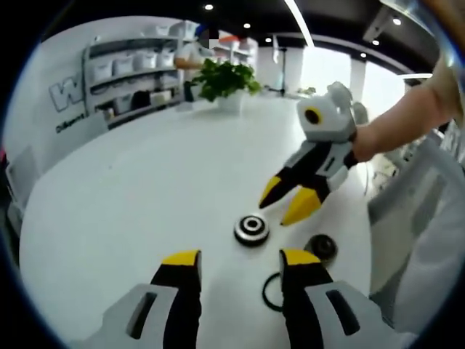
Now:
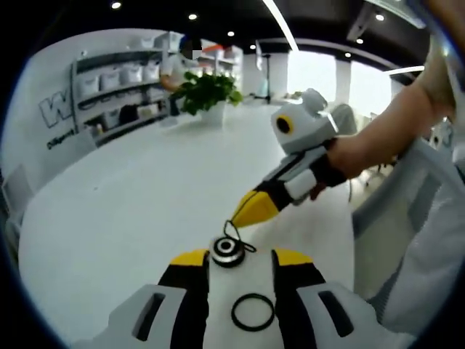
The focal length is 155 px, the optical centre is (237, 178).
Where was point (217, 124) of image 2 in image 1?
[234, 112]
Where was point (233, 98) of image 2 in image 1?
[252, 87]
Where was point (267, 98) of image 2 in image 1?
[282, 91]
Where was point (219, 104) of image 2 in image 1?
[237, 92]
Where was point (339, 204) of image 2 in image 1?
[355, 195]
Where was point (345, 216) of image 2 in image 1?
[360, 206]
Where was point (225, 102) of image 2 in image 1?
[243, 90]
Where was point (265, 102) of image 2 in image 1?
[279, 94]
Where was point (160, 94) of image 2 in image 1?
[173, 81]
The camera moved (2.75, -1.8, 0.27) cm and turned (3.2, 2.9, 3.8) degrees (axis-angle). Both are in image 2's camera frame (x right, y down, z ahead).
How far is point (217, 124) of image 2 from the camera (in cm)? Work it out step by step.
In image 1: (234, 112)
Lens distortion: small
With the camera's turn undone = (234, 112) rotated by (-3.2, -2.9, -3.8) degrees = (222, 122)
Shift in x = 222 − 217 = 5 px, too small to triangulate
Depth ≈ 78.4 cm
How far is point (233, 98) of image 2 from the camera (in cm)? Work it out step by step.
In image 1: (252, 87)
Lens distortion: too large to triangulate
Depth ≈ 70.2 cm
